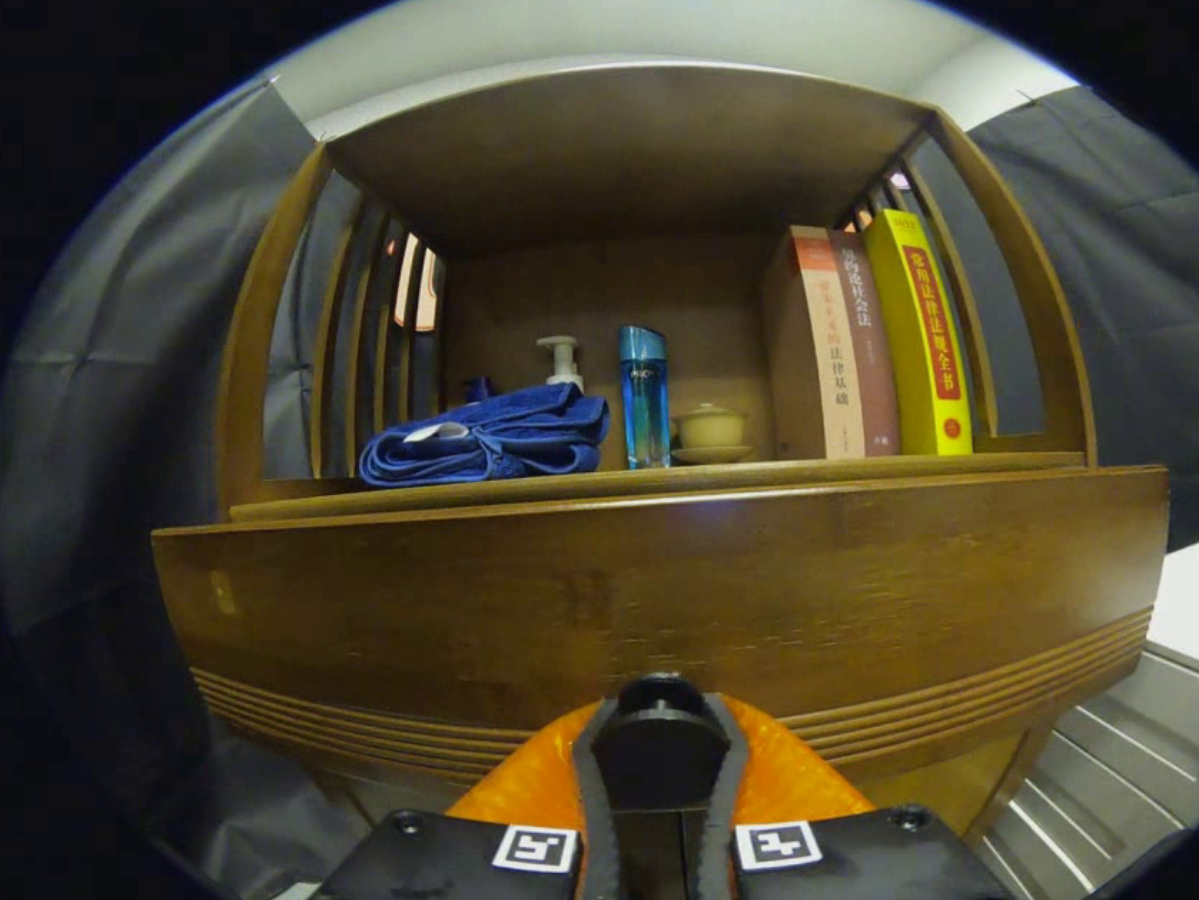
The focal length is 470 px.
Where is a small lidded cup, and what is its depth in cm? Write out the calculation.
Pixel: (711, 427)
Edges: (676, 434), (746, 434)
Apparent span = 746 - 676 = 70 px
True span ≈ 8.1 cm
Distance from the camera = focal length × true span / apparent span = 470 × 8.1 / 70 = 54.4 cm
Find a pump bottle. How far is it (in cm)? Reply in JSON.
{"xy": [561, 362], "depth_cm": 57.0}
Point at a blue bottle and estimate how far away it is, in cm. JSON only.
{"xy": [644, 392], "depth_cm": 54.9}
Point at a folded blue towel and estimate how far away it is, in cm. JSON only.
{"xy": [485, 439], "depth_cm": 33.7}
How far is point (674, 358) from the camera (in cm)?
59.8
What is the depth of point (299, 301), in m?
0.823
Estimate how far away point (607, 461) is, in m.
0.608
